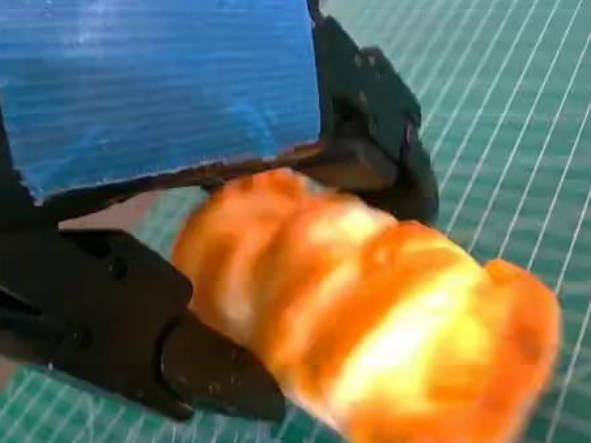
What's the distance from my viewpoint to the surface at [505, 114], in inches?
Answer: 7.8 inches
Which is more close to camera, the surface at [149, 218] or the surface at [366, 21]?
Answer: The surface at [149, 218]
Need depth of the surface at [587, 79] from the camera. I need it in inches.
Answer: 7.6 inches
